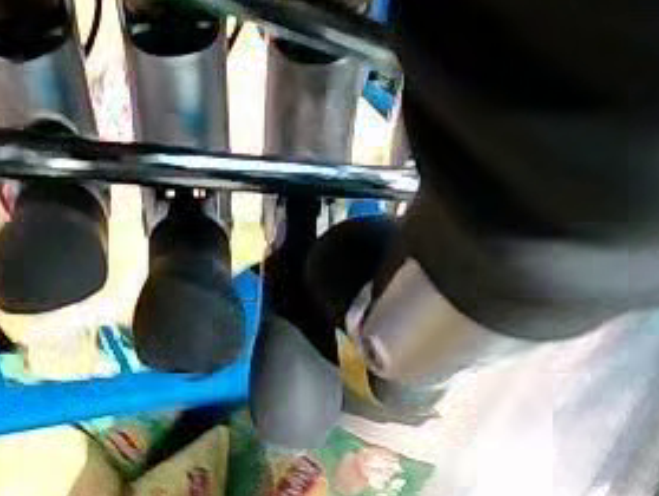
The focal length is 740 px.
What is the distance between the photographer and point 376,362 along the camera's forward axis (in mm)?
111

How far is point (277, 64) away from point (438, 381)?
2.26 inches

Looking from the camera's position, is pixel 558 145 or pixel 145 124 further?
pixel 145 124

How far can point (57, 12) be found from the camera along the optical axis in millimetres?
119

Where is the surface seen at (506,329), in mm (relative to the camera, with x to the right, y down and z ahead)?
(20, 10, 92)

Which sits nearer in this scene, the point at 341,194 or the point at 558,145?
the point at 558,145

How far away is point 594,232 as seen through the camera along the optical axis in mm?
73

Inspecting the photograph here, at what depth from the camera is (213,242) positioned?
14.0 cm

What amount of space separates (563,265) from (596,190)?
0.012 metres

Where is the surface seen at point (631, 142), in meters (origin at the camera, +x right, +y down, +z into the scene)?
(0.022, -0.007, 0.063)

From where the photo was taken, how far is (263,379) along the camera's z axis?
0.133 meters

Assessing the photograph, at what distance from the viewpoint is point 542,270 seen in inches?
3.12

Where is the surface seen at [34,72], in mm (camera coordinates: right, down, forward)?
(-48, -29, 121)

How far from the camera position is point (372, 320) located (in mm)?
108

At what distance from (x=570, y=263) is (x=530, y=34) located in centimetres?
2.5

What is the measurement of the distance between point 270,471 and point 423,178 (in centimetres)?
49.5

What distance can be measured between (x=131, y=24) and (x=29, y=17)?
0.017 m

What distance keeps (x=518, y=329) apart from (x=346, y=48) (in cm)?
4.9

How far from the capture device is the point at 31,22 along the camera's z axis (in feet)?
0.383

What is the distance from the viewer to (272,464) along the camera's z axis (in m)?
0.547
